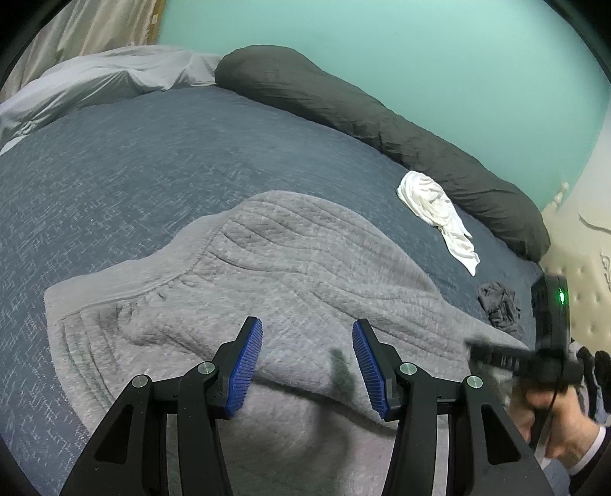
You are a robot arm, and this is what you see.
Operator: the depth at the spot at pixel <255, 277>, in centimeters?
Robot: roughly 18.1 cm
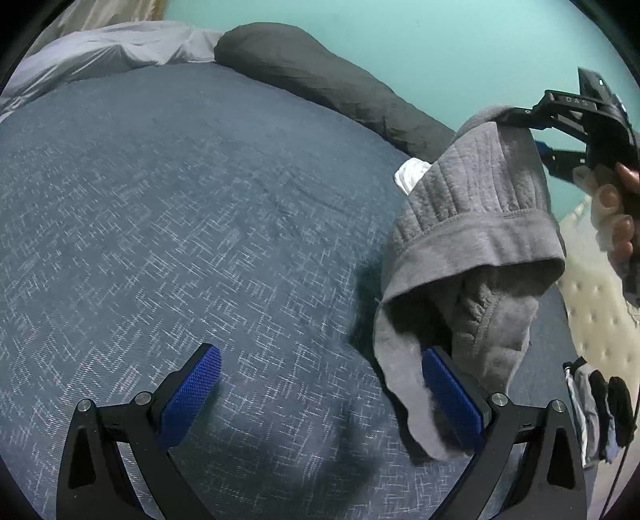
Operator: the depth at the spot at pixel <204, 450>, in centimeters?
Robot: roughly 11.0 cm
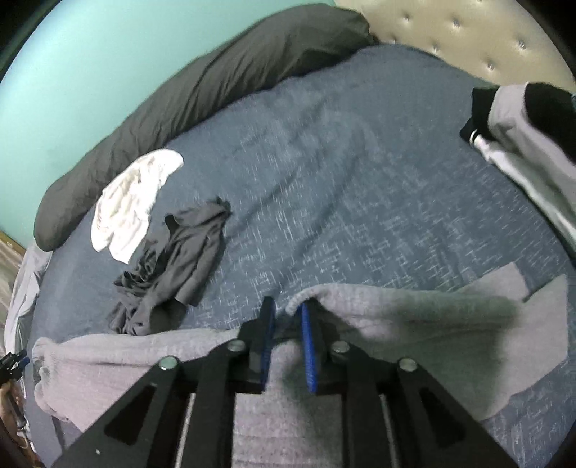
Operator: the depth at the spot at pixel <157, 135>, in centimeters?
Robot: roughly 57.4 cm
